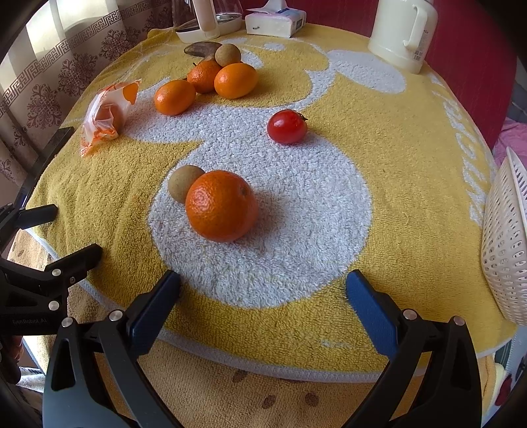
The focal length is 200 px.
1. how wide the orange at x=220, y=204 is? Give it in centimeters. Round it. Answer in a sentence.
The orange at x=220, y=204 is approximately 4 centimeters in width.
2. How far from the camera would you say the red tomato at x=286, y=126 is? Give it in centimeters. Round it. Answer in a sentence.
In camera coordinates, the red tomato at x=286, y=126 has a depth of 13 centimeters.
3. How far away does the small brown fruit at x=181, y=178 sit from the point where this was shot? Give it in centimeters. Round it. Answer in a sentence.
In camera coordinates, the small brown fruit at x=181, y=178 has a depth of 12 centimeters.
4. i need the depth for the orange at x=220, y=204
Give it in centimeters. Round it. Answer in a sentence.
The orange at x=220, y=204 has a depth from the camera of 10 centimeters.
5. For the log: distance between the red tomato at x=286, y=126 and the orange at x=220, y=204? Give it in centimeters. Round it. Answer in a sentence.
A straight line from the red tomato at x=286, y=126 to the orange at x=220, y=204 would be 8 centimeters long.
